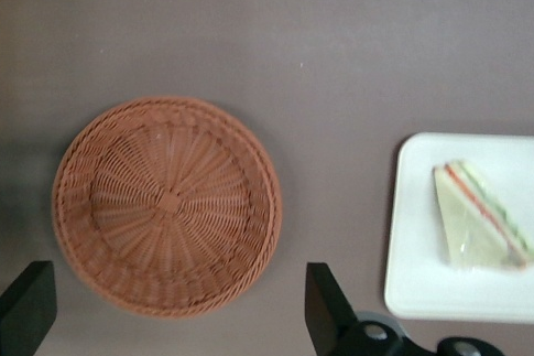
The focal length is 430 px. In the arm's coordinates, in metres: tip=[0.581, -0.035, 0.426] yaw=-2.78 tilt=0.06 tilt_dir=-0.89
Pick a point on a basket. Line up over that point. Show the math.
Basket: at (166, 205)
Where the gripper would land: (210, 138)
Offset right in the picture ~ -0.061 m
Offset up in the picture ~ -0.091 m
Picture right, in the arm's axes = (cos(yaw), sin(yaw)) = (cos(-2.78), sin(-2.78)) = (-0.935, -0.354)
Picture up, in the arm's axes = (-sin(yaw), cos(yaw)) = (0.354, -0.935)
Move = offset right * picture right + offset up * picture up = -0.061 * (-0.935, -0.354) + (-0.091) * (0.354, -0.935) = (0.025, 0.107) m
Goal = tip + move = (0.581, -0.035) + (0.025, 0.107) = (0.606, 0.072) m
Distance to move = sqrt(0.025**2 + 0.107**2) = 0.110 m
Lined up before moving (within 0.02 m)? 0.110 >= 0.02, so no
